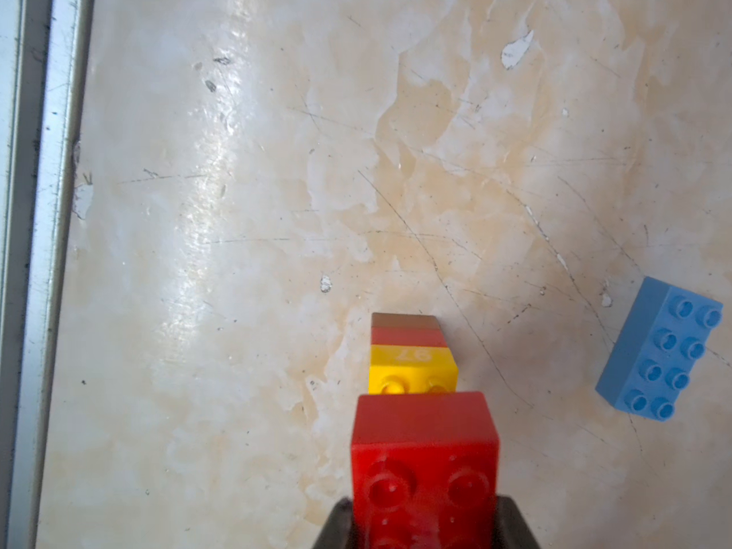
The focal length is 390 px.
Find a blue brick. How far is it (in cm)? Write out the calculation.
Pixel: (674, 319)
Opposite edges: (631, 413), (686, 290)
Span in the image = √((686 − 631)² + (413 − 290)²) = 135 px
True span ≈ 6.4 cm
Depth = focal length × true span ÷ span in the image = 390 × 6.4 ÷ 135 = 18.5 cm
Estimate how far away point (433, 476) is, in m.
0.077
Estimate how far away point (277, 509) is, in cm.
21.7
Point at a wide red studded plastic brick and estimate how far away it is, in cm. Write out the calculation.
Pixel: (425, 443)
Opposite edges: (357, 527), (492, 527)
Span in the image = 492 − 357 = 135 px
True span ≈ 2.8 cm
Depth = focal length × true span ÷ span in the image = 390 × 2.8 ÷ 135 = 8.1 cm
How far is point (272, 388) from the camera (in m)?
0.196
